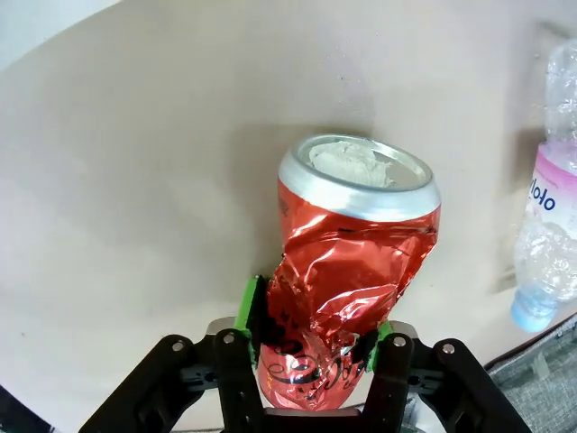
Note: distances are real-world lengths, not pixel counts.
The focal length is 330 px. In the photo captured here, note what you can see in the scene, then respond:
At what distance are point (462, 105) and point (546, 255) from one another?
0.09 meters

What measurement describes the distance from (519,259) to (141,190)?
19.9 cm

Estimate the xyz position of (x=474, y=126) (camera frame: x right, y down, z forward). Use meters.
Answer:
(0.081, -0.041, 0.123)

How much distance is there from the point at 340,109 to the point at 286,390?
114 millimetres

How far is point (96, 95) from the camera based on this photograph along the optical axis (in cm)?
10.1

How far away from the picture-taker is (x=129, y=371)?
191mm

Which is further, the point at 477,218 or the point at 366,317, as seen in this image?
the point at 477,218

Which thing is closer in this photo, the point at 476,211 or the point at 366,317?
the point at 366,317

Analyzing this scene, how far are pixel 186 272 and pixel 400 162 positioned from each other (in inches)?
4.18

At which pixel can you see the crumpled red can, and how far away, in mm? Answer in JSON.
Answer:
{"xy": [352, 271], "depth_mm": 97}

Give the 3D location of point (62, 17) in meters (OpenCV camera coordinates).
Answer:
(-0.083, -0.075, 0.082)

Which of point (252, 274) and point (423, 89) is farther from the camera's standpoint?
point (252, 274)

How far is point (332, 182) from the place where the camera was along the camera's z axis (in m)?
0.09

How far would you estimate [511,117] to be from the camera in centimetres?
12.1

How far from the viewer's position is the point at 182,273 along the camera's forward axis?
0.15 m

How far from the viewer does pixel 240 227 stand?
138 mm

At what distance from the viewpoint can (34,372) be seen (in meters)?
0.19

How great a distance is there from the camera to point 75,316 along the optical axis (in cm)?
15.9
